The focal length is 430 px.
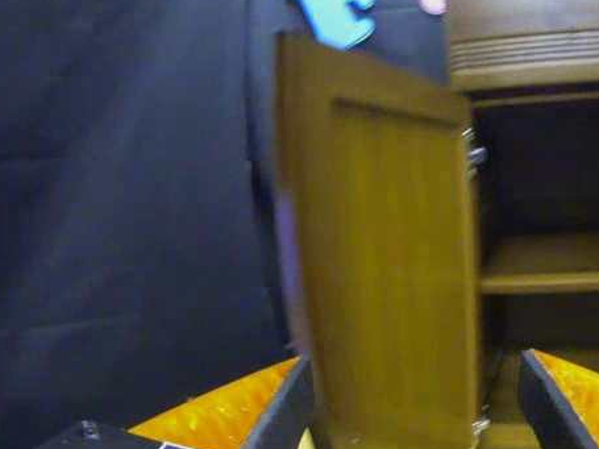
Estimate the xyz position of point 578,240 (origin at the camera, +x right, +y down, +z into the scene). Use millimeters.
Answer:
(366, 34, 472)

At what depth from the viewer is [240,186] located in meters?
0.891

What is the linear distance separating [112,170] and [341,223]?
0.616 meters

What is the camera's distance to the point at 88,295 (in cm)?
67.2

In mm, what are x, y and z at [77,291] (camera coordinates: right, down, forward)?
(-399, 139, 659)

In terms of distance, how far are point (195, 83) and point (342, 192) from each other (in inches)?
27.92

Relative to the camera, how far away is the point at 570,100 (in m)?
0.305

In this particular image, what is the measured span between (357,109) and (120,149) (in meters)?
0.615

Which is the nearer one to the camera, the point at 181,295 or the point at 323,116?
the point at 323,116

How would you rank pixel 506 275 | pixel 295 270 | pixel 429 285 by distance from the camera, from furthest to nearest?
pixel 506 275
pixel 429 285
pixel 295 270

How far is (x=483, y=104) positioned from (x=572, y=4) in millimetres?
146

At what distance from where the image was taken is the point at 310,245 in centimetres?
18.5

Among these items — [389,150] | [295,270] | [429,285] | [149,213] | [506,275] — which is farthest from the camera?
[149,213]

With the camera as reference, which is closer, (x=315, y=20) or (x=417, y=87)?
(x=417, y=87)

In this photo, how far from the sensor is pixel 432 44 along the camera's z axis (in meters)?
0.745

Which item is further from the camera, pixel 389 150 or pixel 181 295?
pixel 181 295

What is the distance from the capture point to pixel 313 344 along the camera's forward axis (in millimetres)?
188

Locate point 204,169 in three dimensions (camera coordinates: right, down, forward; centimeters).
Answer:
(-19.4, -11.9, 82.8)

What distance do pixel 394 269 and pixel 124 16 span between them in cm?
75.2

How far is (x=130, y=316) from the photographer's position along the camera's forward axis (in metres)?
0.723

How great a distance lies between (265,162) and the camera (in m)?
0.915

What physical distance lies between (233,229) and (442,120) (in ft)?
2.079

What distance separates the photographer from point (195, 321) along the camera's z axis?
0.813 m
